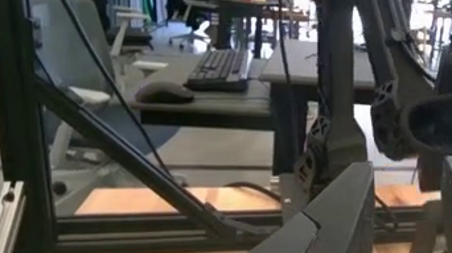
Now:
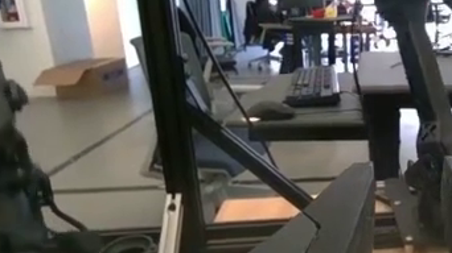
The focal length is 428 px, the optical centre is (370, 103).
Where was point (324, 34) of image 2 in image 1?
[253, 18]
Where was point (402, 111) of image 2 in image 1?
[309, 104]
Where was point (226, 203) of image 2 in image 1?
[95, 193]
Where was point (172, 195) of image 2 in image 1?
[11, 183]
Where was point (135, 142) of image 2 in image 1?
hidden
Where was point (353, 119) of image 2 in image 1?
[258, 108]
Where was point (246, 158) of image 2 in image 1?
[107, 144]
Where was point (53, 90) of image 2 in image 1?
out of view
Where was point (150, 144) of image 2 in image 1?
hidden
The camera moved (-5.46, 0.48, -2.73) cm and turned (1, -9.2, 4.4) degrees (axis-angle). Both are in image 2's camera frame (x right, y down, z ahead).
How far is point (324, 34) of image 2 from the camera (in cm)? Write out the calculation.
Same point in image 1: (253, 18)
Lens distortion: small
Corrected for the turn = (253, 18) rotated by (-1, 9.2, -4.4) degrees = (319, 35)
Disparity in x = 319 − 324 = -5 px, too small to triangulate
Depth by eye ≈ 366.7 cm
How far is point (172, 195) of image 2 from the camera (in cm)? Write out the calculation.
Same point in image 1: (11, 183)
Lens distortion: too large to triangulate
Depth by eye ≈ 56.7 cm
